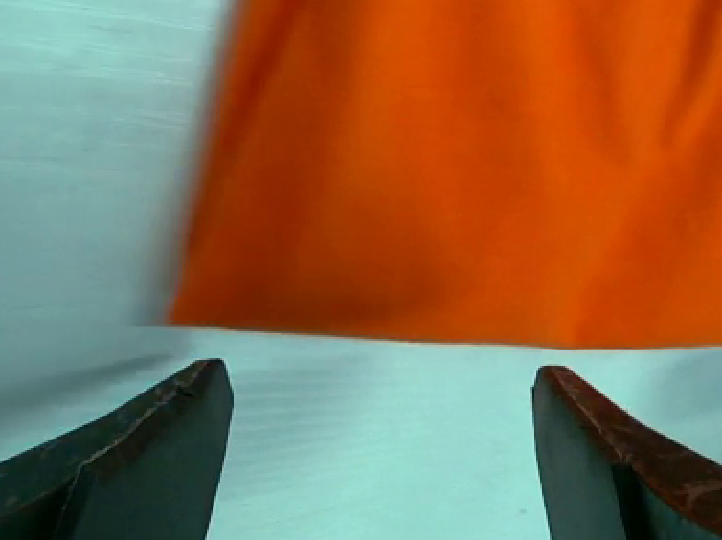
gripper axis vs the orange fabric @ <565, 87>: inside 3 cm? No
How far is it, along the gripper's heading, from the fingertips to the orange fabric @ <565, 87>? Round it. 6 cm ahead.
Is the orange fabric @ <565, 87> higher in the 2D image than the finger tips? Yes.
